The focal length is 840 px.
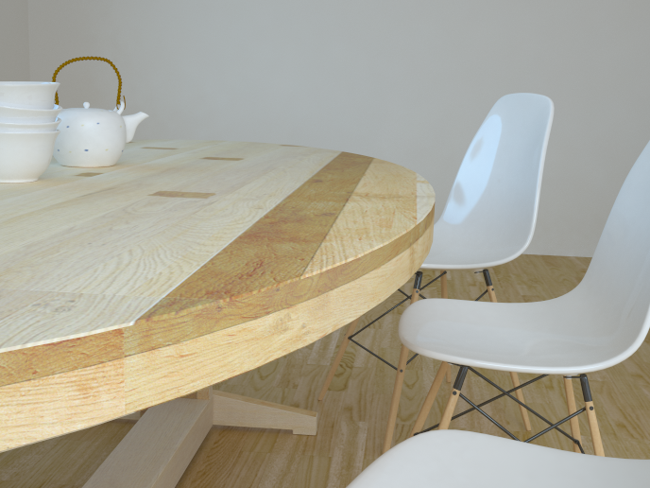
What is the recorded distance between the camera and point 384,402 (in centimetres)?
243

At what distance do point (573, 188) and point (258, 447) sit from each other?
3.10m

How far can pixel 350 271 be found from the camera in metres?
0.83

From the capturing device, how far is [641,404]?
2469mm

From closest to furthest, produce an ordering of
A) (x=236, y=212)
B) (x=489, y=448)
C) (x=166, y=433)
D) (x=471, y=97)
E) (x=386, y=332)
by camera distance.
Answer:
(x=489, y=448) → (x=236, y=212) → (x=166, y=433) → (x=386, y=332) → (x=471, y=97)

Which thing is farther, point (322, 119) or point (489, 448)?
point (322, 119)

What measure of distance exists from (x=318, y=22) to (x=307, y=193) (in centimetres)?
350

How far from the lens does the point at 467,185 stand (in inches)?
96.2

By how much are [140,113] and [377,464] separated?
0.99m

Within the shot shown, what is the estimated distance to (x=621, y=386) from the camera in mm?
2618

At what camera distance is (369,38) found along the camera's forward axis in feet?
15.2

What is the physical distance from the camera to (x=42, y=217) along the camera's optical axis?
1028 millimetres

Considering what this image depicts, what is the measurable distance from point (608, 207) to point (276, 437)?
10.2 ft

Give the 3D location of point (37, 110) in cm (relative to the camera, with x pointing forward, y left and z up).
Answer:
(131, 44, 21)

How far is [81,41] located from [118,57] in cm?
23

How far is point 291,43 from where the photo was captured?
468cm

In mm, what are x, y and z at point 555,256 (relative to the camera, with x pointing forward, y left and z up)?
(4701, -1305, -72)

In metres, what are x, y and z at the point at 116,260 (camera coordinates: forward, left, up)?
(0.79, 0.20, -0.02)

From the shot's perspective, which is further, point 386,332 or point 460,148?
point 460,148

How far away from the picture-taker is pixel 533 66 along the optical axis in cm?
456

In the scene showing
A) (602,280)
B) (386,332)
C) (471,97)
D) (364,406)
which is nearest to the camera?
(602,280)

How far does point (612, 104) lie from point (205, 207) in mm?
3895
